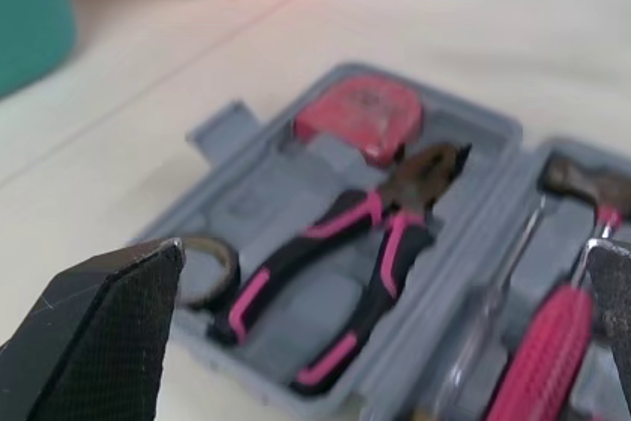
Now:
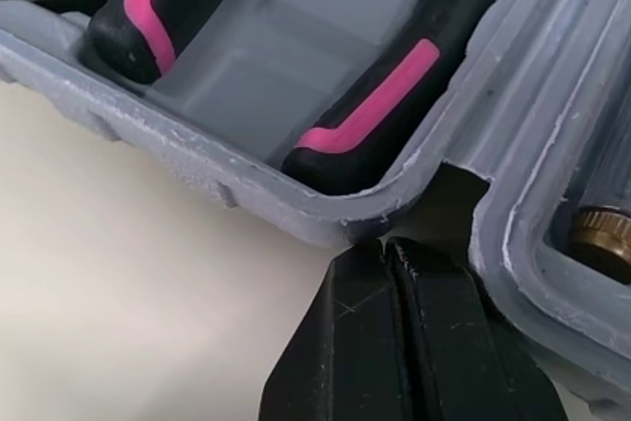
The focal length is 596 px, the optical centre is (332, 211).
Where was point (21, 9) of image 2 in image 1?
[182, 312]
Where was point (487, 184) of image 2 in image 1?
[366, 399]
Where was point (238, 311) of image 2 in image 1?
out of view
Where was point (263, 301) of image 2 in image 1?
out of view
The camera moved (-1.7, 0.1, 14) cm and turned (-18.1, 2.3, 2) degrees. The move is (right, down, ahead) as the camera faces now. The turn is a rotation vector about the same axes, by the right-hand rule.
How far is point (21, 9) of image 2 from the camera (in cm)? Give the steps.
In image 1: (182, 312)
Lens distortion: small
With the camera's turn undone = (182, 312) rotated by (18.1, -2.3, -2) degrees = (157, 128)
Disparity in x = 157 - 21 = 136 px
Pixels from centre = 157 - 332 = -175 px
Depth = (focal length · move right - pixels from centre · move ahead) / disparity = (596 · (-1.7) - (-175) · 14) / 136 = (-1013.2 - (-2450)) / 136 = 1436.8 / 136 = 10.6 cm
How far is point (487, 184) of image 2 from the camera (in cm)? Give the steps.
In image 1: (366, 399)
Lens distortion: small
With the camera's turn undone = (366, 399) rotated by (18.1, -2.3, -2) degrees = (344, 204)
Disparity in x = 344 - 487 = -143 px
Pixels from centre = 344 - 332 = 12 px
Depth = (focal length · move right - pixels from centre · move ahead) / disparity = (596 · (-1.7) - 12 · 14) / (-143) = (-1013.2 - 168) / (-143) = -1181.2 / (-143) = 8.3 cm
